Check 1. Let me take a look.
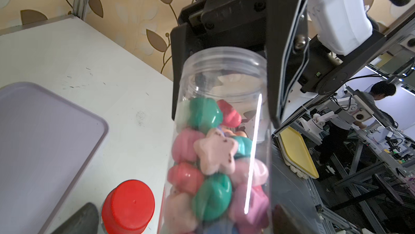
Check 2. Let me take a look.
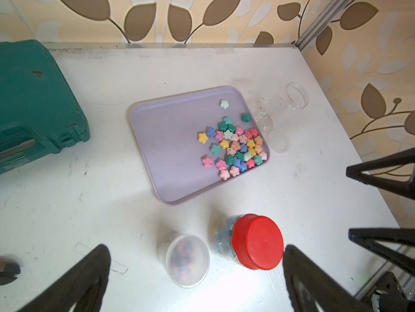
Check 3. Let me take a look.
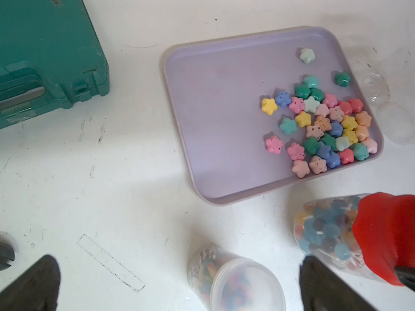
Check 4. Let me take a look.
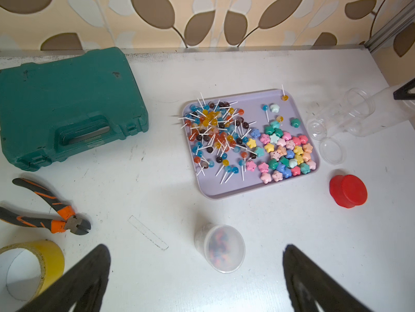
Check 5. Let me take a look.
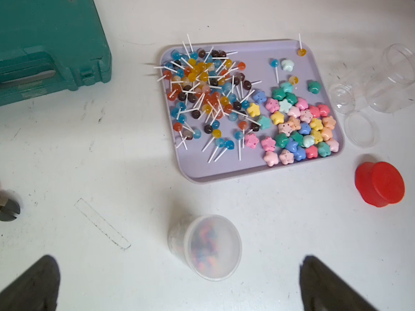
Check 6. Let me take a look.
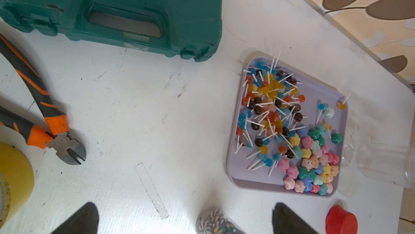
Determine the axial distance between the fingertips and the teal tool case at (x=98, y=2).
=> Around 165mm
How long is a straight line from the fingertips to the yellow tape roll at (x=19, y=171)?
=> Around 192mm
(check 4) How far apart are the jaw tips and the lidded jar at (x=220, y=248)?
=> Around 154mm
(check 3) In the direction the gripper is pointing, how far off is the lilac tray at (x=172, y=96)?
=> Around 268mm
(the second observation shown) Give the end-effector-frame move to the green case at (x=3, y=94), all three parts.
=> Left 296mm, then up 46mm, then forward 213mm
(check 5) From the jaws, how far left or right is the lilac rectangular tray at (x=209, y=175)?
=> Right 44mm
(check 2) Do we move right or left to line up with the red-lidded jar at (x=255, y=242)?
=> Right
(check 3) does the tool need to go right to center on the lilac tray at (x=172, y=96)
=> Nope
